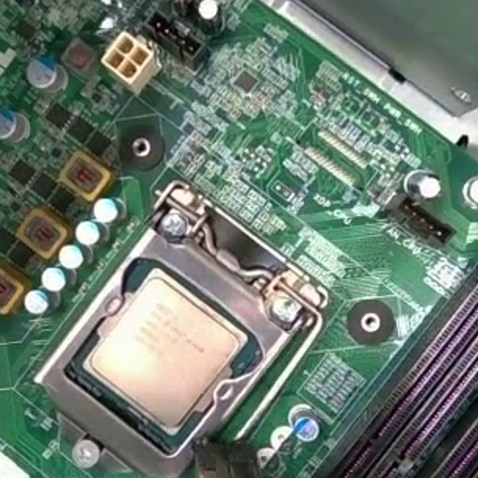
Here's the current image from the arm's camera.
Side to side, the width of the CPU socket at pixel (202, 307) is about 53mm.
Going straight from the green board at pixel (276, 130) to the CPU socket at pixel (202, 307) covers 50mm.
